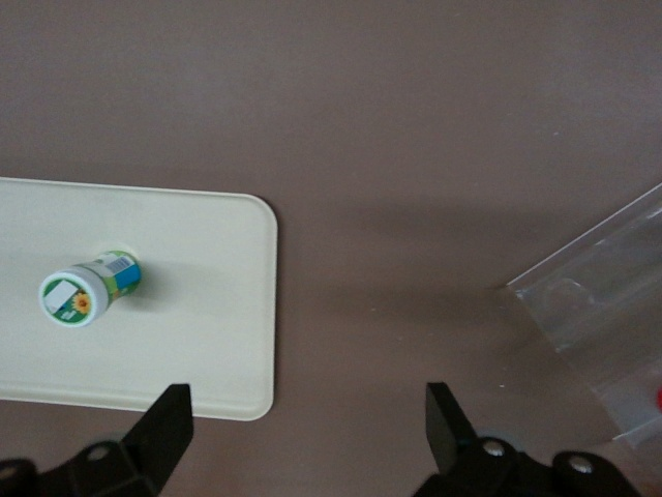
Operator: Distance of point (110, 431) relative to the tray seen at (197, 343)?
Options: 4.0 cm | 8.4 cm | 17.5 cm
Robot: 17.5 cm
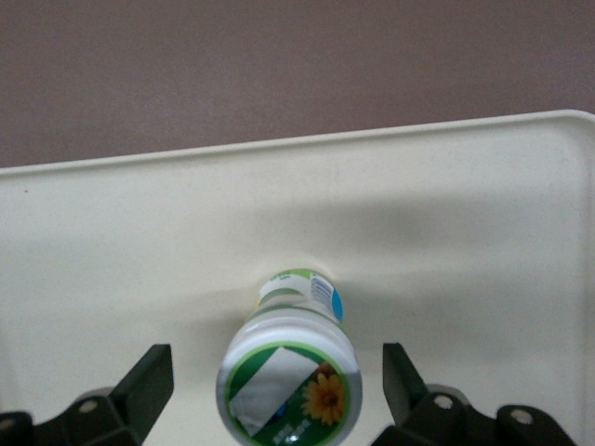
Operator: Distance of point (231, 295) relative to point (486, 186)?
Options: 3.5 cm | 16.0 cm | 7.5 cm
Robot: 16.0 cm
